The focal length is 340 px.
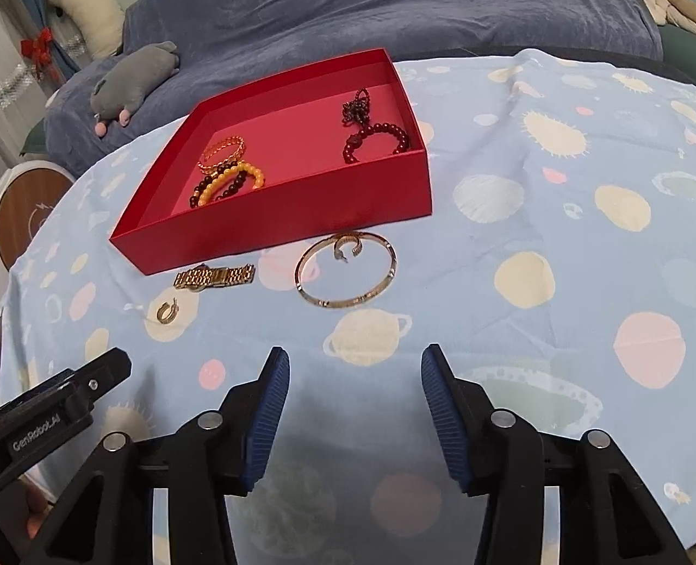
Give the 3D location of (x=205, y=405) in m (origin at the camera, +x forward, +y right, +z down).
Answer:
(0.170, -0.081, 0.070)

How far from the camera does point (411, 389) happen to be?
0.490ft

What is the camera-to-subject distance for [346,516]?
0.397ft

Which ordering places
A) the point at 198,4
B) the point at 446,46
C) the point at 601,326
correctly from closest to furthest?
the point at 601,326 → the point at 446,46 → the point at 198,4

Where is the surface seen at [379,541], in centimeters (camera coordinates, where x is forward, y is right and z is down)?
(11.1, 1.2, 11.0)

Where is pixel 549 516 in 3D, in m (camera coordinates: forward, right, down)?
(0.096, 0.083, 0.098)

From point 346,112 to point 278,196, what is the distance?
0.584 feet

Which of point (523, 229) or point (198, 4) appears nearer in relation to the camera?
point (523, 229)

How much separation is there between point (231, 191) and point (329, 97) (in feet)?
0.581

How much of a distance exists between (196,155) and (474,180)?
307 millimetres

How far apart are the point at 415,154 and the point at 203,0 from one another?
1.542m

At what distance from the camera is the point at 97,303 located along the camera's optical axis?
25.5 cm

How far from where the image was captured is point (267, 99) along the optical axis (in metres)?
0.359

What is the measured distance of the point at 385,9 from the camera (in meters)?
0.811

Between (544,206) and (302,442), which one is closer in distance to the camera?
(302,442)

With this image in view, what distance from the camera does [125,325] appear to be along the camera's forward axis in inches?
8.92

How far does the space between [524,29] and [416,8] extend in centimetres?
33.8

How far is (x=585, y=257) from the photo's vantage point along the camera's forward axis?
0.159 m

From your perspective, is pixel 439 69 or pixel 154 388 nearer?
pixel 154 388

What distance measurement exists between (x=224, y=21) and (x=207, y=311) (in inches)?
55.14

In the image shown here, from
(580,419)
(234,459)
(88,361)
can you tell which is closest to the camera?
(234,459)

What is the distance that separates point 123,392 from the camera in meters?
0.189

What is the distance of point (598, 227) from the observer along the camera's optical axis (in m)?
0.168
